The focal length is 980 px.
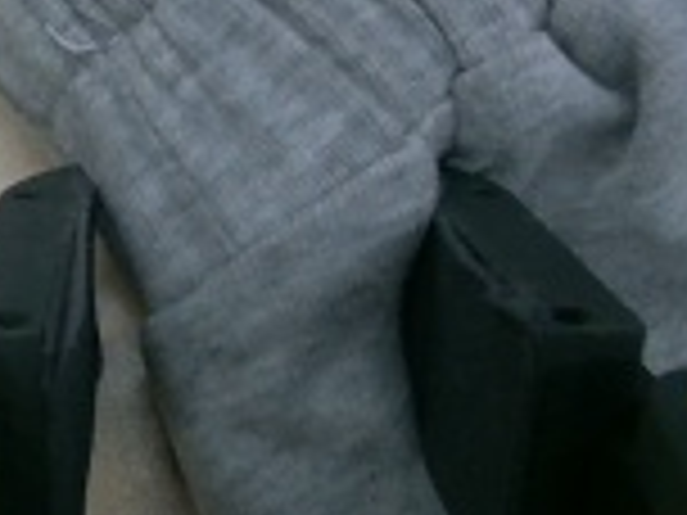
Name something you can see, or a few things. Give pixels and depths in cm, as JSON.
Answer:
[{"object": "elastic waistband", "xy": [273, 65], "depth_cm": 9.7}]

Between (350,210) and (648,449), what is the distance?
0.109 ft

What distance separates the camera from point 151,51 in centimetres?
9.6

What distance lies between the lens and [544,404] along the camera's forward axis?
75mm

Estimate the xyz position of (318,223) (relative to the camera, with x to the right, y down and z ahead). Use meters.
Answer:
(-0.003, -0.003, 0.092)

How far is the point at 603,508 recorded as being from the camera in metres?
0.077

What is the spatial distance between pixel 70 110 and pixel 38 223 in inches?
0.61

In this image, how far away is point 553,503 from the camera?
0.252ft

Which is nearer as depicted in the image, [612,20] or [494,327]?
[494,327]

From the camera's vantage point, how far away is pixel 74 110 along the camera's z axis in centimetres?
9.6

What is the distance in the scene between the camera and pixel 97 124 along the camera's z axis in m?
0.095

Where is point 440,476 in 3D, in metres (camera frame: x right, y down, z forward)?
(0.008, 0.019, 0.090)

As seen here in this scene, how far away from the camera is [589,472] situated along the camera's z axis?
7.6cm

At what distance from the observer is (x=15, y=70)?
99mm

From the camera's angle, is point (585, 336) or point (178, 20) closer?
point (585, 336)
